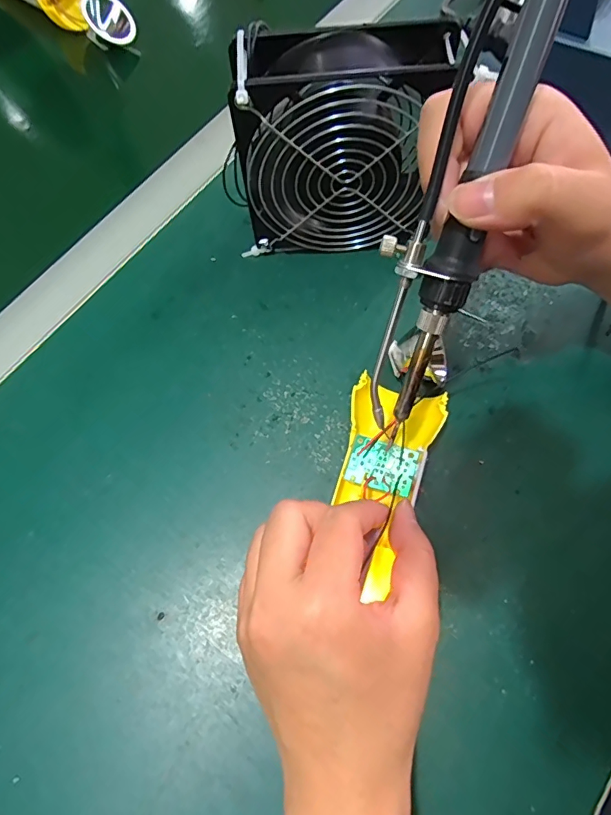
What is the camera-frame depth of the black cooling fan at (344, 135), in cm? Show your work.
Edges: (343, 27), (343, 253)
Actual size across the line of sight ≈ 13.6 cm
Size in pixels = 253 − 27 = 226 px
Focal length ≈ 470 px
Depth = focal length × actual size ÷ size in pixels = 470 × 13.6 ÷ 226 = 28.3 cm
